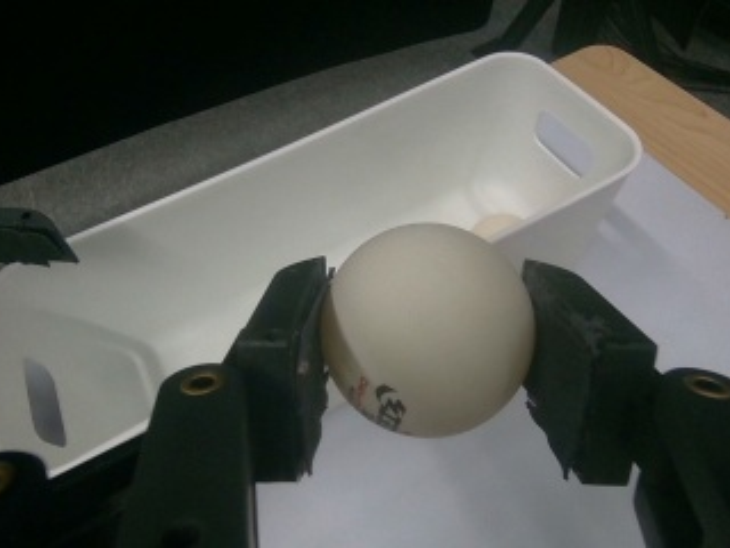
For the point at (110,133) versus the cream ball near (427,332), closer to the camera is the cream ball near (427,332).
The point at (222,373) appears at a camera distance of 2.8 in.
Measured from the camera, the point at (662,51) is 51.5 in away.
